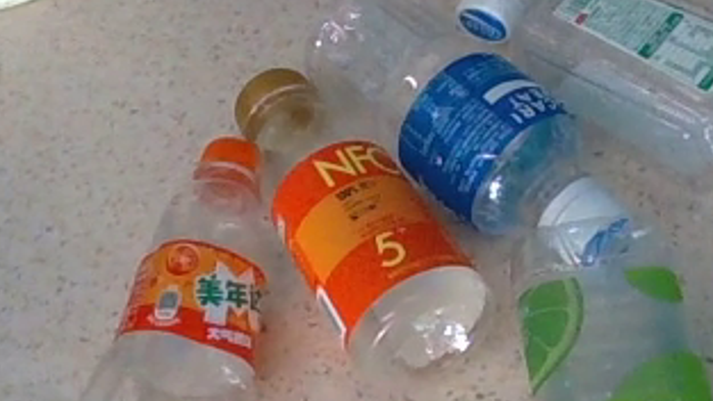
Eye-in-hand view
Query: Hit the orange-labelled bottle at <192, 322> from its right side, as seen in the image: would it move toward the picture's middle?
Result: no
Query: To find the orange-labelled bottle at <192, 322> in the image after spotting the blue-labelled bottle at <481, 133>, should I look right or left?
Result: left
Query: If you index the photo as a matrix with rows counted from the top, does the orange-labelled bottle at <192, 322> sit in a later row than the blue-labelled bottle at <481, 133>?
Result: yes
